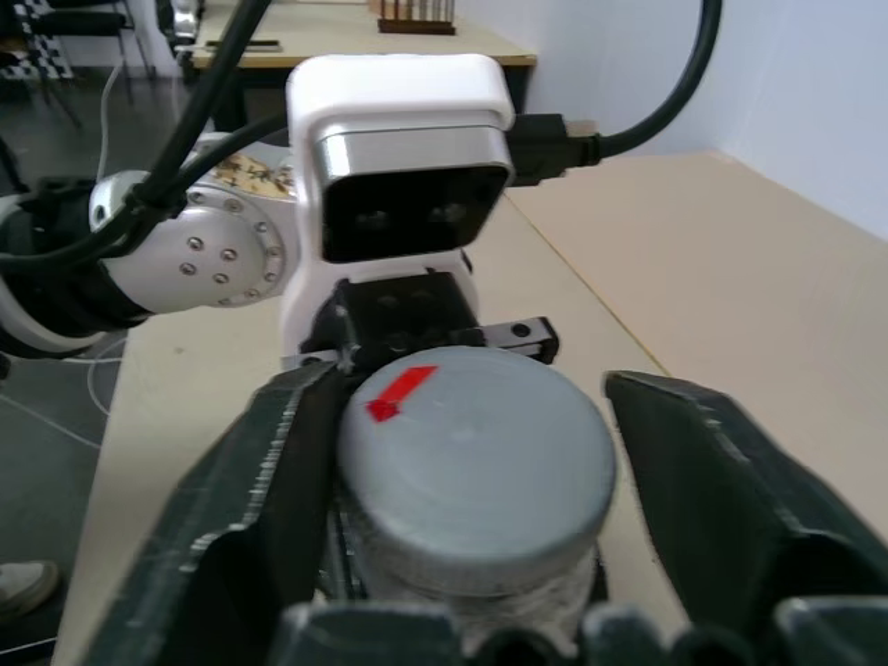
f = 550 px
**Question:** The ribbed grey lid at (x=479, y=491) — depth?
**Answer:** 8.2 cm

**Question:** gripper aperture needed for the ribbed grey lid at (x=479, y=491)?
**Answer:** 4.3 cm

